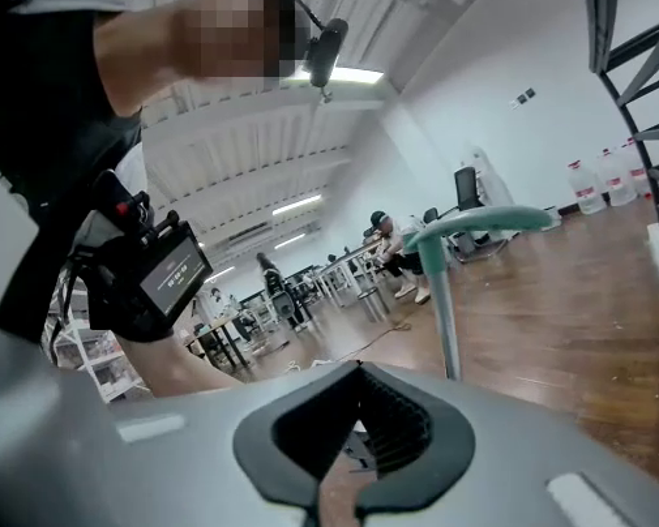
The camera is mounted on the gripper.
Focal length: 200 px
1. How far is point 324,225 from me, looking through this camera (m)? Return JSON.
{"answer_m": 4.9}
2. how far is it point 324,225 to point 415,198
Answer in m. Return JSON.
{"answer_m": 2.5}
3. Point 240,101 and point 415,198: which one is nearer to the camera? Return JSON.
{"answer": "point 240,101"}
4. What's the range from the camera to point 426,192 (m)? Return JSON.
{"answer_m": 2.5}
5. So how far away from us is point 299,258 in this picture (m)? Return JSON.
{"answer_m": 4.6}
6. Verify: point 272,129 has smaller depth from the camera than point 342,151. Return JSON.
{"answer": true}
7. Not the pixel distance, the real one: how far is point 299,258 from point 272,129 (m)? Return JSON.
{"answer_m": 2.7}
